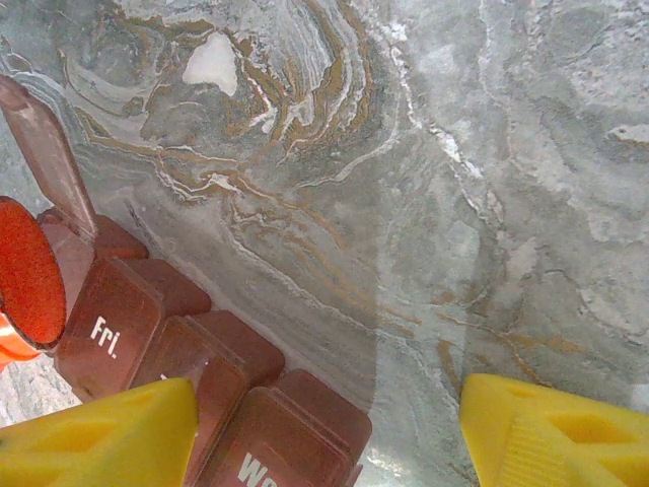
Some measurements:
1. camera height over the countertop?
4.0 inches.
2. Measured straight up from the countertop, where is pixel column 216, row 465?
0.9 inches.
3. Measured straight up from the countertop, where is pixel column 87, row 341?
1.0 inches.
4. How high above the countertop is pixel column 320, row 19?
0.0 inches.
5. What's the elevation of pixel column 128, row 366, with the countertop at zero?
0.9 inches.
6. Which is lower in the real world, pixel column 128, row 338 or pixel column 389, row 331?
Pixel column 389, row 331.
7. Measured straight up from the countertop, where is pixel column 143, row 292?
0.9 inches.
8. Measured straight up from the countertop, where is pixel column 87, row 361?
0.9 inches.
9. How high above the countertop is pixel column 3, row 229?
1.6 inches.
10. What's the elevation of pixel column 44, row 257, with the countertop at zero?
1.4 inches.
